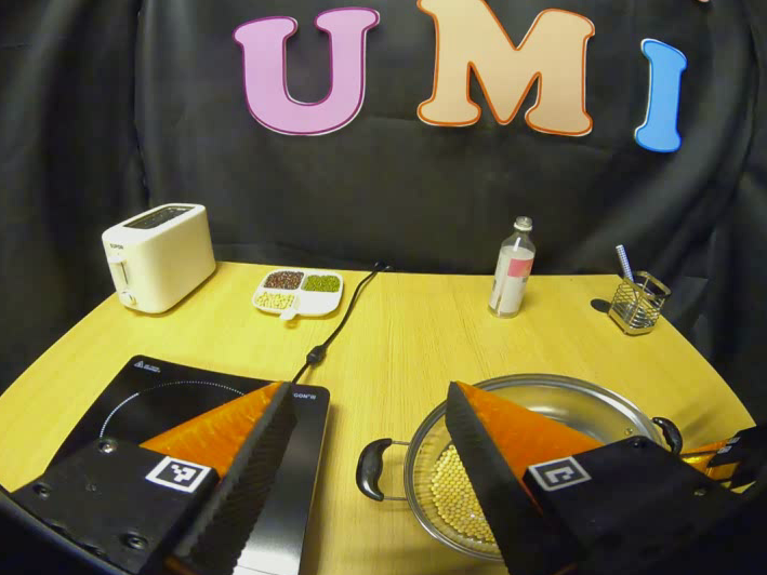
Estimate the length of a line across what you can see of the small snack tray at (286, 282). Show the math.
True span: about 15.1 cm
Edge pixels: (255, 289), (341, 294)
Apparent span = sqrt((341 - 255)^2 + (294 - 289)^2) = 86 px
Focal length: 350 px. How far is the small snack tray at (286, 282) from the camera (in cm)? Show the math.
Depth = focal length * true span / apparent span = 350 * 15.1 / 86 = 61.5 cm
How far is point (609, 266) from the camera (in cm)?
67.0
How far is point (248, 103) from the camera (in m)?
0.63
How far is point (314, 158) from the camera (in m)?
0.67
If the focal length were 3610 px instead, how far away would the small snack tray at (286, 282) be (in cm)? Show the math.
Depth = focal length * true span / apparent span = 3610 * 15.1 / 86 = 633.8 cm
